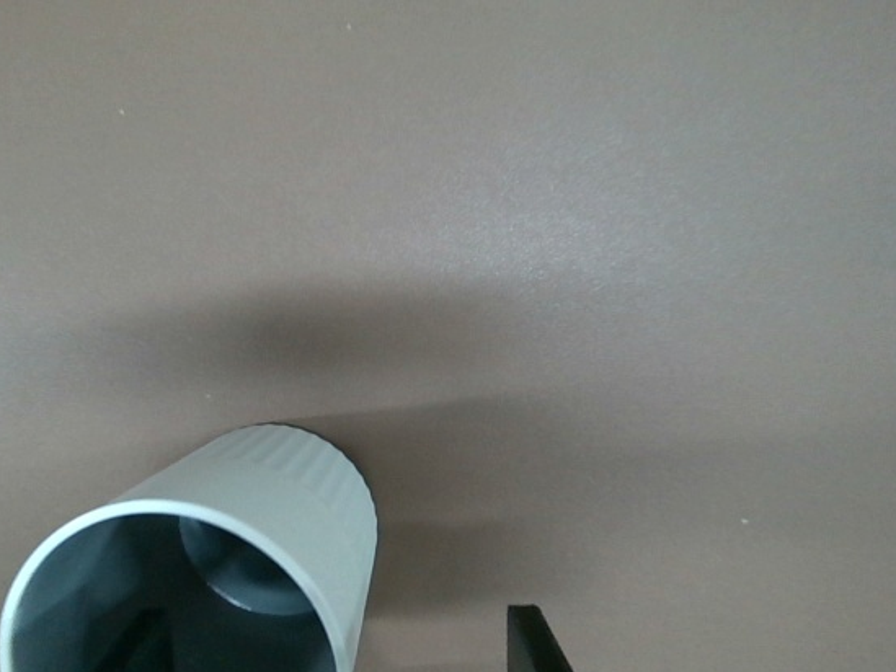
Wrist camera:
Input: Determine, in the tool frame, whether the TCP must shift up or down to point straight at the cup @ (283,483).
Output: up
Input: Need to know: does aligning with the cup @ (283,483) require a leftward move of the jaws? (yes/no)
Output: yes
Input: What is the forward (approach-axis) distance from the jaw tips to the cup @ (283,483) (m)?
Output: 0.017 meters
